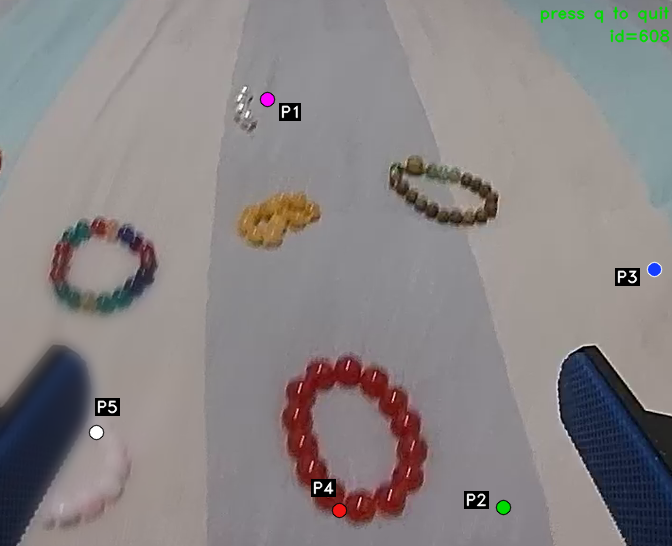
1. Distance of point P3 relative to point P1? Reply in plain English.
roughly 0.301 metres
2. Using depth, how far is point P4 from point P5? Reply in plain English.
Roughly 0.115 metres.
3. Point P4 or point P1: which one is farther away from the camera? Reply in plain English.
Point P1 sits farther back.
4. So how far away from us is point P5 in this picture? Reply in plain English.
Somewhere near 0.248 metres.
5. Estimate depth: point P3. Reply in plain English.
Depth: 0.319 metres.
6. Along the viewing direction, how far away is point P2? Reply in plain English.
The depth is 0.235 metres.
